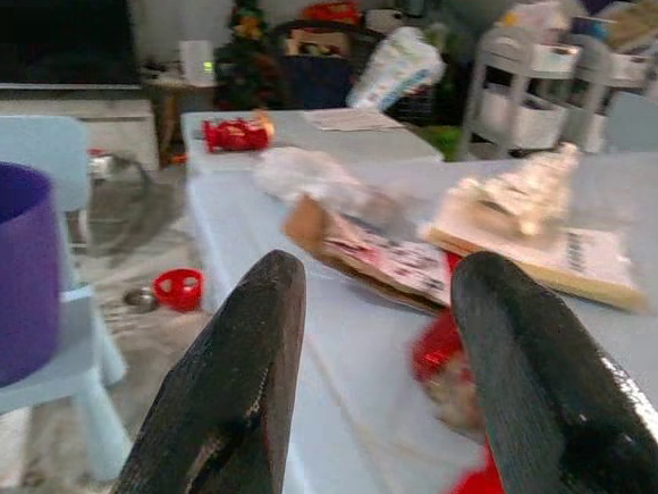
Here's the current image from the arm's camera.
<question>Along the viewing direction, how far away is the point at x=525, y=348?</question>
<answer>Roughly 6.7 cm from the viewpoint.</answer>
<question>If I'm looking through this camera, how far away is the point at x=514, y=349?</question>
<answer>That's 7.0 cm.</answer>
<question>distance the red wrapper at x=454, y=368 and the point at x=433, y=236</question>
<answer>About 13.6 cm, straight-line.</answer>
